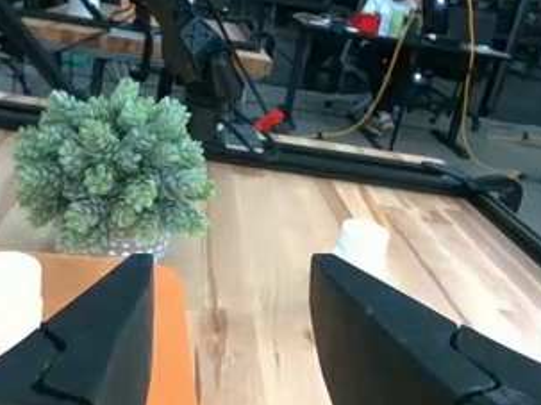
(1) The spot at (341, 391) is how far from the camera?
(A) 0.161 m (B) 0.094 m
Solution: B
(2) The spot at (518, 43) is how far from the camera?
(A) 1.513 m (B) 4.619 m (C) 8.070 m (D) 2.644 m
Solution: B
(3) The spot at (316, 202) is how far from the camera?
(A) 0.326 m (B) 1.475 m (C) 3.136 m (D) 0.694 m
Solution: D
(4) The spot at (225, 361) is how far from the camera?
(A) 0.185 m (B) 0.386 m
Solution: B
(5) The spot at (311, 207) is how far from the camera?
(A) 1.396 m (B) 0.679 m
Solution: B
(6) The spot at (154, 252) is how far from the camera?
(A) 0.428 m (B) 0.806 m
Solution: A
